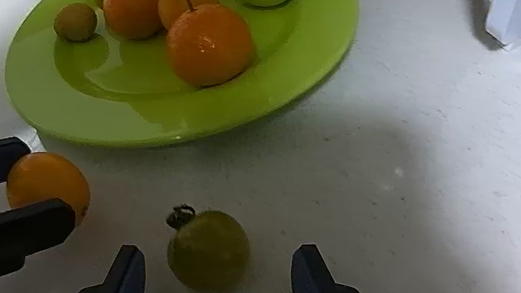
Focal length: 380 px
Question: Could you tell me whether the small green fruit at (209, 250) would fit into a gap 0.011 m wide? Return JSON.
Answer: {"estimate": false}

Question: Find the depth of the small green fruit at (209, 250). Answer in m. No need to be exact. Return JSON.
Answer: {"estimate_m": 0.12}

